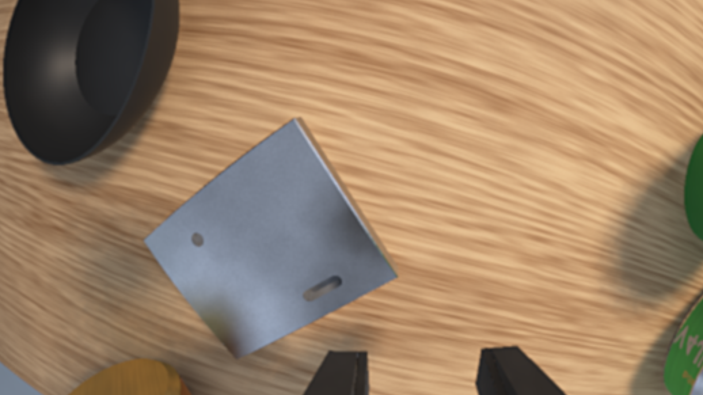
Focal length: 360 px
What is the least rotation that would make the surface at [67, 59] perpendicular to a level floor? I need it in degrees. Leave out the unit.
44
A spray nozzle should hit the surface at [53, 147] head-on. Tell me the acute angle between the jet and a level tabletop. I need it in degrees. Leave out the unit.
10
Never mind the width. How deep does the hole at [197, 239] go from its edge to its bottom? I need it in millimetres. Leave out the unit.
4
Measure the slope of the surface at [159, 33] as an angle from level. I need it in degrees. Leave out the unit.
86
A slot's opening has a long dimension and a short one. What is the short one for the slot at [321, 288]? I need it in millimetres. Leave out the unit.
5
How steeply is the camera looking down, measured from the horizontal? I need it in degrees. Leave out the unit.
75
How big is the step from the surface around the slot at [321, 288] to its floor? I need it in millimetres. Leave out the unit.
7
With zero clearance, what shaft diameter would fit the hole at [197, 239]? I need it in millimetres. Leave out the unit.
6
